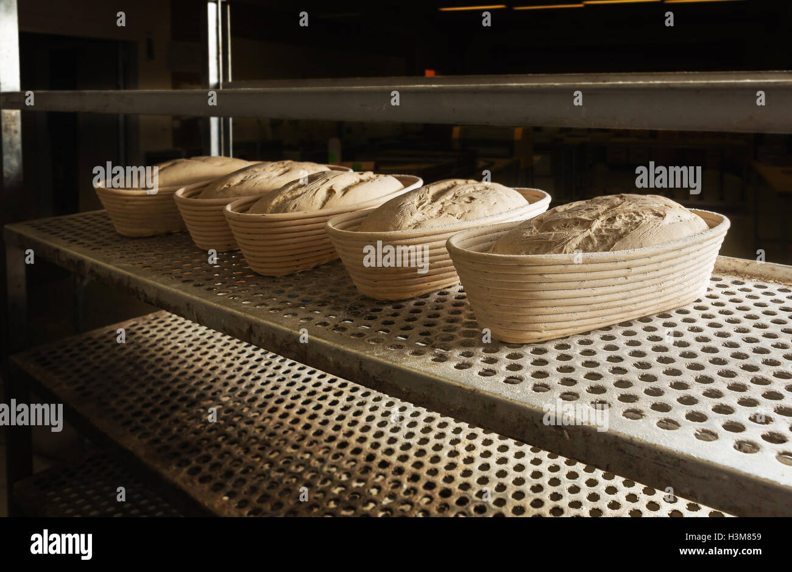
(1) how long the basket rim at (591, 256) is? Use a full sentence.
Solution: The longest side of the basket rim at (591, 256) is approximately 254 mm.
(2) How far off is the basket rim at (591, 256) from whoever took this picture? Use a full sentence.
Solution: The camera is separated from the basket rim at (591, 256) by 811 mm.
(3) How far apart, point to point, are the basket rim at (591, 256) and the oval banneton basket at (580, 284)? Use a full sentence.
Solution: The real-world distance between the basket rim at (591, 256) and the oval banneton basket at (580, 284) is approximately 30 mm.
